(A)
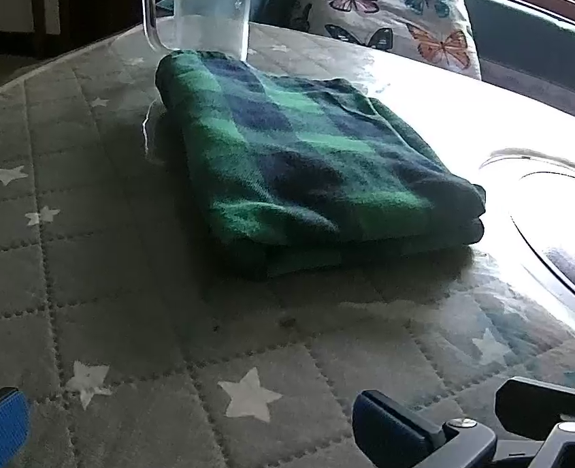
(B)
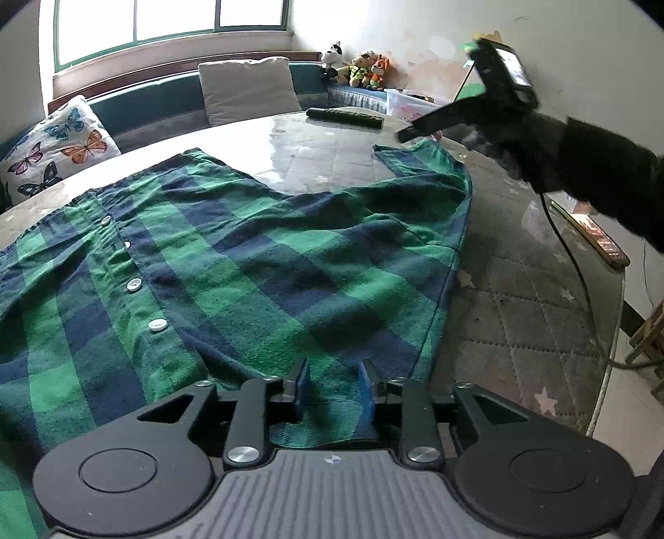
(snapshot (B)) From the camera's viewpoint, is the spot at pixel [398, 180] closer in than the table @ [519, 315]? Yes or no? No
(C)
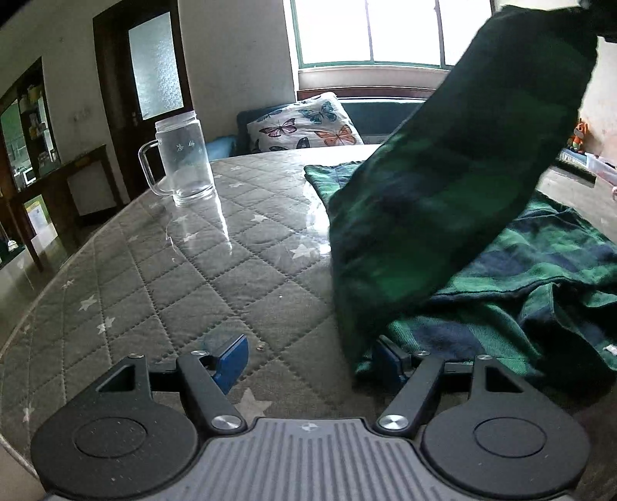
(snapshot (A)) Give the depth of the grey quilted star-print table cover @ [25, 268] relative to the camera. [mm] 239 mm.
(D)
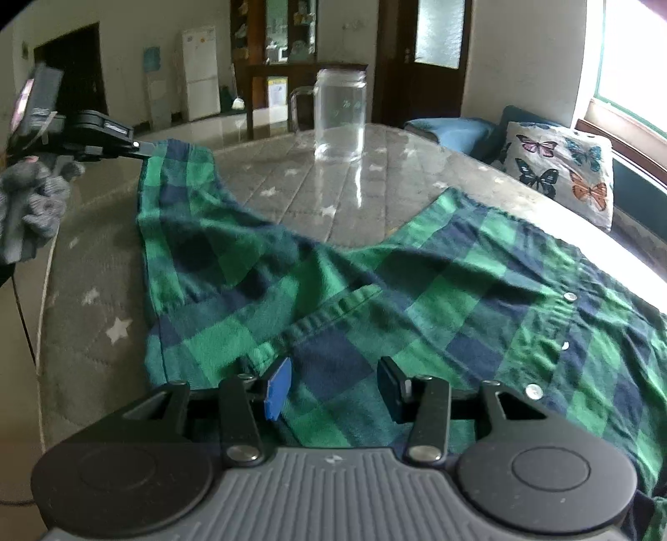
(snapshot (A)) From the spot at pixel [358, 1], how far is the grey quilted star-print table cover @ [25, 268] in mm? Straight line: 1640 mm.
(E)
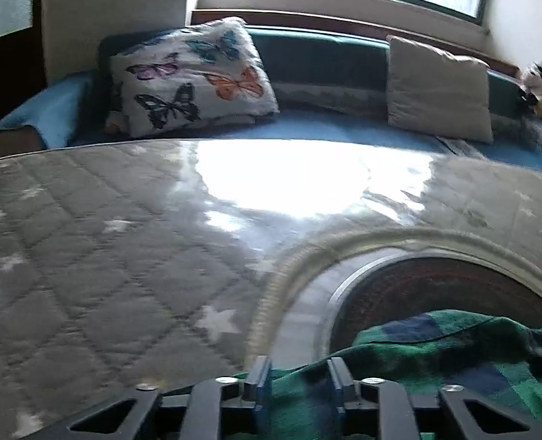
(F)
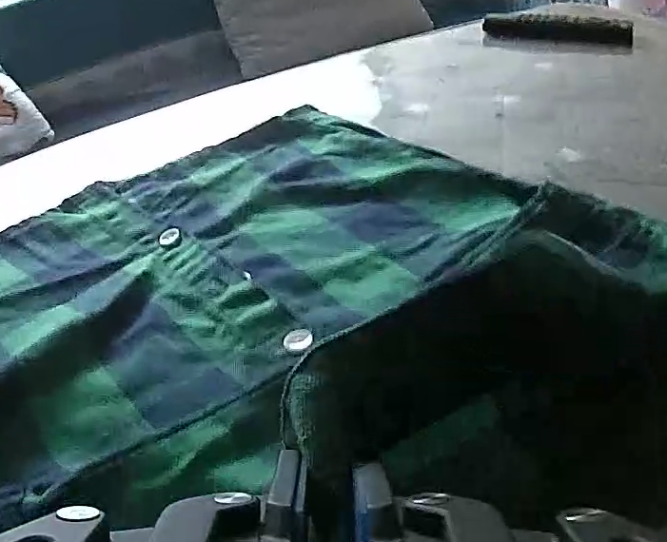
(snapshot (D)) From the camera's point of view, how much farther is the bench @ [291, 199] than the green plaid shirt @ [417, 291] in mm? It's 109 mm deeper.
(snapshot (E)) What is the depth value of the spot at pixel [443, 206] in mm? Estimated at 362 mm.
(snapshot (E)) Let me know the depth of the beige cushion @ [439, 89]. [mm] Close to 1604 mm.
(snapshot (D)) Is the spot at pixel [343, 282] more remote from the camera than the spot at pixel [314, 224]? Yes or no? No
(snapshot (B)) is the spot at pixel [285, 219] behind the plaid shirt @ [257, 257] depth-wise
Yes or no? Yes
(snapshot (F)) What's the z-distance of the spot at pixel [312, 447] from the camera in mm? 143 mm from the camera.
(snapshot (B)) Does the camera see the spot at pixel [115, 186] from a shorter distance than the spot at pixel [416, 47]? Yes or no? Yes
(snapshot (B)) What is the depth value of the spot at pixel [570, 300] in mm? Close to 245 mm.
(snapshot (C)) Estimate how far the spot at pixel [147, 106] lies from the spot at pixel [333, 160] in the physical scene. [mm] Roughly 2524 mm in a straight line.
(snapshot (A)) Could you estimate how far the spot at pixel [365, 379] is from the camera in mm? The spot at pixel [365, 379] sits about 218 mm away.
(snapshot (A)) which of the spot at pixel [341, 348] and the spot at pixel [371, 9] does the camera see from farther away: The spot at pixel [371, 9] lies farther out.
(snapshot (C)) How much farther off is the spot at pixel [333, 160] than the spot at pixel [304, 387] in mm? The gap is 363 mm.
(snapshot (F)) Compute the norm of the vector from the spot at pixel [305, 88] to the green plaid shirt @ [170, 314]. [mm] I'd say 342 mm.
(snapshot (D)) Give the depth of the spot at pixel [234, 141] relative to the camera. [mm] Maybe 2740 mm.
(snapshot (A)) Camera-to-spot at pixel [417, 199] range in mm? 280 mm or so.
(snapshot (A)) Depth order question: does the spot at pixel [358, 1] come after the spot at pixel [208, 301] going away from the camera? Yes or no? Yes
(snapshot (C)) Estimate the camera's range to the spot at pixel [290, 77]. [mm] That's 1698 mm.
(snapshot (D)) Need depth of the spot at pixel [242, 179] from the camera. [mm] It's roughly 396 mm from the lens.
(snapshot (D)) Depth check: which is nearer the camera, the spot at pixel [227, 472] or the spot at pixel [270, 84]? That would be the spot at pixel [227, 472].
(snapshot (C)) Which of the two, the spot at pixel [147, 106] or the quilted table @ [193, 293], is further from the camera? The more distant is the spot at pixel [147, 106].
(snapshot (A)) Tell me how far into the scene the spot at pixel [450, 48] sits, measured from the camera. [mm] It's about 1602 mm away.
